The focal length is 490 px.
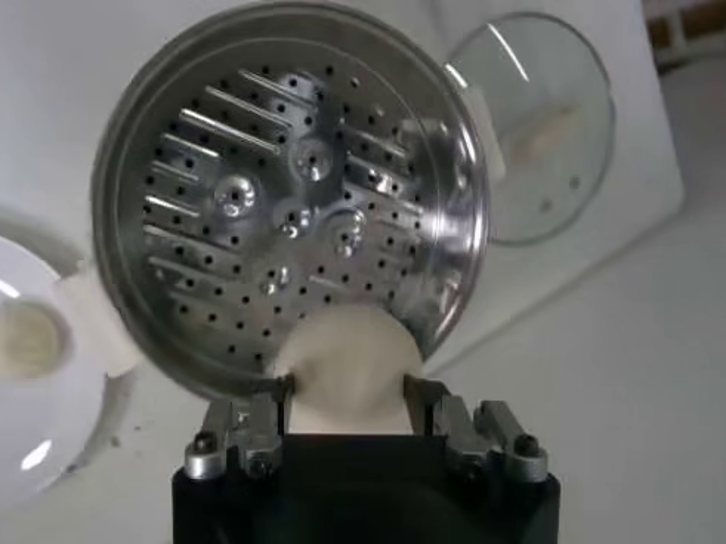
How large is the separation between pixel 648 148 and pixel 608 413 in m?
0.436

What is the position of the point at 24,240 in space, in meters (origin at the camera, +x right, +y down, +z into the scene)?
(-0.349, -0.033, 0.470)

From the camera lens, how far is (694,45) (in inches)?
54.01

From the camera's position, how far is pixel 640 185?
2.437 feet

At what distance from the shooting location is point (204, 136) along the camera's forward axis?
379 mm

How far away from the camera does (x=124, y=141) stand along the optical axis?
33.6 centimetres

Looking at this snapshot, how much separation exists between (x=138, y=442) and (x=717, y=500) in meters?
0.554

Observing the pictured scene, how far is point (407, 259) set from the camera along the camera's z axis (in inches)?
18.11

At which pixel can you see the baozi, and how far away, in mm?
(346, 370), 233 mm

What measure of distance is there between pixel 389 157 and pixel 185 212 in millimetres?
183

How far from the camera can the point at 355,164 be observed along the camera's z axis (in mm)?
426

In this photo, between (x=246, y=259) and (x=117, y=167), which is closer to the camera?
(x=117, y=167)

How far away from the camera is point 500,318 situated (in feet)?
2.294

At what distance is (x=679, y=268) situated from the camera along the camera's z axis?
2.174ft

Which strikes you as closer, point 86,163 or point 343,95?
point 343,95

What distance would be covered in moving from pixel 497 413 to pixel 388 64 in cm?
30.2

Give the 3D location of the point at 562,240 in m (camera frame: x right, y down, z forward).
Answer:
(0.282, -0.045, 0.711)

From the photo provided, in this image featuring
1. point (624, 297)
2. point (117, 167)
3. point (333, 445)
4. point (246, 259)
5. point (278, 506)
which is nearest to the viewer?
point (278, 506)
